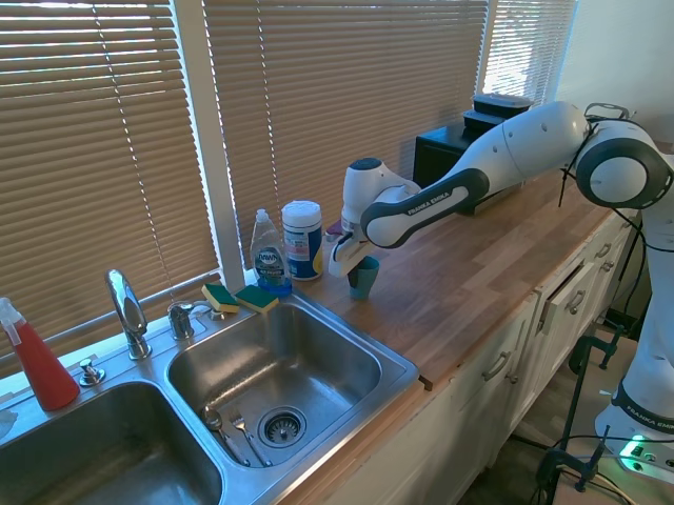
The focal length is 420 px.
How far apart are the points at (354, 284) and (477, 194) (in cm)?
44.6
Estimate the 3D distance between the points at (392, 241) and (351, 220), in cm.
14.8
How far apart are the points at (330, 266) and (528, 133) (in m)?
0.49
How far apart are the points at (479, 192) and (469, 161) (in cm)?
5.7
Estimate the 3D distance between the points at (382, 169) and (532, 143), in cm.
29.5
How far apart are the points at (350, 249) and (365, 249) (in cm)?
8.9
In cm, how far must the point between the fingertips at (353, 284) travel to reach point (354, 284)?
1.7
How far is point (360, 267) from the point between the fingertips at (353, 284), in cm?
6.0
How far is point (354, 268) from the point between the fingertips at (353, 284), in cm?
7.6
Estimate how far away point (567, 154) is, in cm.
68.7
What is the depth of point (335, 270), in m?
0.97
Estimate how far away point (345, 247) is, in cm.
95.0
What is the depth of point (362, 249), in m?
1.02
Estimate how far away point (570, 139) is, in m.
0.67
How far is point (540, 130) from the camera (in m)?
0.68
